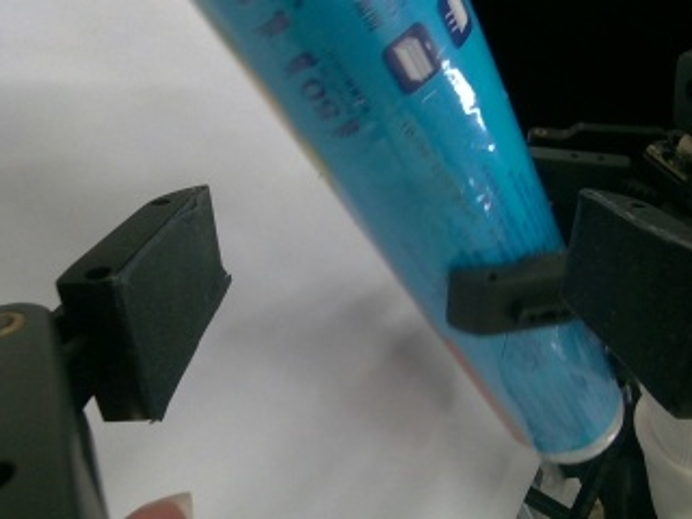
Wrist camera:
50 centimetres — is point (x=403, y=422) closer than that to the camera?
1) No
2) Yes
2
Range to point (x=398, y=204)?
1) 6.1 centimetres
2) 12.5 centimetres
2
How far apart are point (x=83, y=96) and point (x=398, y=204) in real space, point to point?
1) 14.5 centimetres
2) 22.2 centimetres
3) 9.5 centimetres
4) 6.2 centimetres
1
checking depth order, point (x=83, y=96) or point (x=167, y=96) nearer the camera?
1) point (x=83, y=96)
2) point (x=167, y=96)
1
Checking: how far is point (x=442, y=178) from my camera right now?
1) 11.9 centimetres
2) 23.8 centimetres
1
